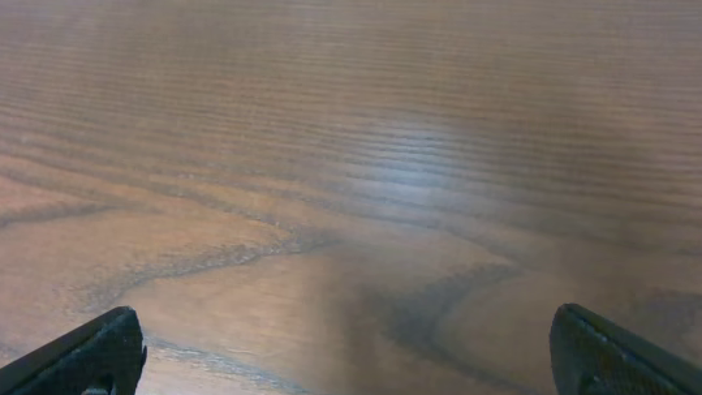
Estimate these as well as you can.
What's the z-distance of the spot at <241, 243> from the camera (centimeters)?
19.6
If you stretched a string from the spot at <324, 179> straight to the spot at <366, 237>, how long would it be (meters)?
0.037
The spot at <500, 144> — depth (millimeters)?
211
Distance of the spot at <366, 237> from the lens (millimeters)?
194
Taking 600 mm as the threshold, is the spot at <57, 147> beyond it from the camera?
Nope
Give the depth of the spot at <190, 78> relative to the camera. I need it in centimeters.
24.2
